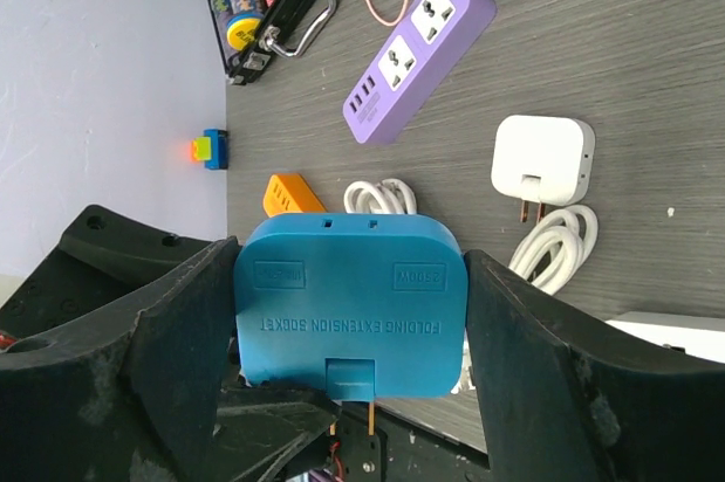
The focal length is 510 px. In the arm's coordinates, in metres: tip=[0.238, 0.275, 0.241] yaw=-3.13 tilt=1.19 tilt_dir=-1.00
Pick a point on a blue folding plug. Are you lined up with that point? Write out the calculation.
Blue folding plug: at (350, 307)
Spot straight below the gripper: (350, 260)
Offset right in the image ≈ 0.010 m
Offset up in the image ≈ -0.012 m
Image right, in the arm's axes = (cos(yaw), sin(yaw)) = (cos(-3.13), sin(-3.13)) = (-1.000, -0.012)
Image up, in the arm's axes = (-sin(yaw), cos(yaw)) = (0.012, -1.000)
Move = offset right × image right + offset up × image up = 0.010 × (-1.000, -0.012) + (-0.012) × (0.012, -1.000) = (-0.010, 0.012) m
Goal = tip + move = (0.238, 0.275) + (-0.010, 0.012) = (0.228, 0.287) m
Length of the move = √((-0.010)² + 0.012²) = 0.016 m
Lined up (within 0.02 m)? 0.016 < 0.02, so yes
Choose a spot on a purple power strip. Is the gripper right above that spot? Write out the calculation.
Purple power strip: at (422, 49)
Spot straight below the gripper: (350, 260)
Offset right in the image ≈ -0.161 m (measured in the arm's xy plane; from this camera angle, the point appears right of the landing spot)
Offset up in the image ≈ 0.141 m
Image right, in the arm's axes = (cos(yaw), sin(yaw)) = (cos(-3.13), sin(-3.13)) = (-1.000, -0.012)
Image up, in the arm's axes = (-sin(yaw), cos(yaw)) = (0.012, -1.000)
Move = offset right × image right + offset up × image up = -0.161 × (-1.000, -0.012) + 0.141 × (0.012, -1.000) = (0.163, -0.139) m
Goal = tip + move = (0.238, 0.275) + (0.163, -0.139) = (0.401, 0.136) m
Length of the move = √(0.163² + (-0.139)²) = 0.214 m
Lined up (within 0.02 m)? 0.214 ≥ 0.02, so no
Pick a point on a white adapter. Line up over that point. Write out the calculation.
White adapter: at (544, 160)
Spot straight below the gripper: (350, 260)
Offset right in the image ≈ -0.068 m (measured in the arm's xy plane; from this camera angle, the point appears right of the landing spot)
Offset up in the image ≈ 0.048 m
Image right, in the arm's axes = (cos(yaw), sin(yaw)) = (cos(-3.13), sin(-3.13)) = (-1.000, -0.012)
Image up, in the arm's axes = (-sin(yaw), cos(yaw)) = (0.012, -1.000)
Move = offset right × image right + offset up × image up = -0.068 × (-1.000, -0.012) + 0.048 × (0.012, -1.000) = (0.069, -0.047) m
Goal = tip + move = (0.238, 0.275) + (0.069, -0.047) = (0.307, 0.228) m
Length of the move = √(0.069² + (-0.047)²) = 0.083 m
Lined up already (within 0.02 m)? 0.083 ≥ 0.02, so no
